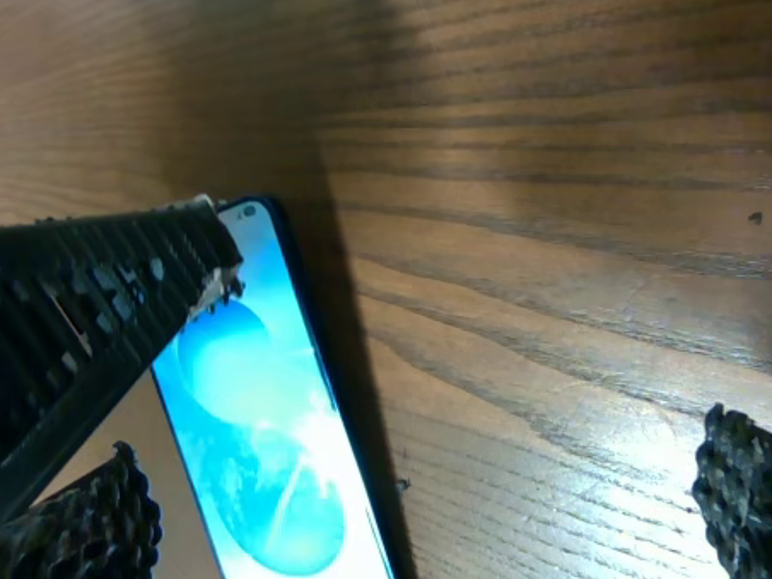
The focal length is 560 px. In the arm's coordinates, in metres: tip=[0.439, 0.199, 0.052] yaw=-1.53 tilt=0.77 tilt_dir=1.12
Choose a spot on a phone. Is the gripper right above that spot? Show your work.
Phone: at (238, 369)
Where the gripper would land: (560, 406)
Gap right in the picture ≈ -0.100 m
Gap up in the picture ≈ -0.003 m
Picture right, in the arm's axes = (cos(yaw), sin(yaw)) = (cos(-1.53), sin(-1.53)) = (0.041, -0.999)
Picture up, in the arm's axes = (-sin(yaw), cos(yaw)) = (0.999, 0.041)
Move = gap right × picture right + gap up × picture up = -0.100 × (0.041, -0.999) + (-0.003) × (0.999, 0.041) = (-0.007, 0.100) m
Target = tip + move = (0.439, 0.199) + (-0.007, 0.100) = (0.432, 0.299) m
Distance to move = √((-0.007)² + 0.100²) = 0.100 m
Lined up (within 0.02 m)? 0.100 ≥ 0.02, so no
